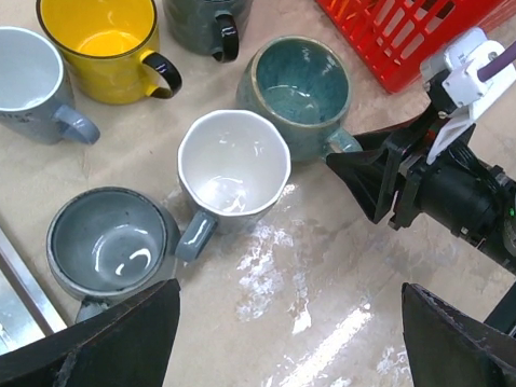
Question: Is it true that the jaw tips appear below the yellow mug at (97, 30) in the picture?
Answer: yes

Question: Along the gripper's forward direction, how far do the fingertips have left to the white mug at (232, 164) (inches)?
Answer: 7.2

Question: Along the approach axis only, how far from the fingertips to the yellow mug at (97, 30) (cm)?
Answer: 31.4

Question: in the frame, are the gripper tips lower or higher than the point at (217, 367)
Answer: higher

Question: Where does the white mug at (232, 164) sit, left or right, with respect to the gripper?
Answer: left

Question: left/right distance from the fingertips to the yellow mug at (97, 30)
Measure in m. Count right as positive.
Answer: -0.191

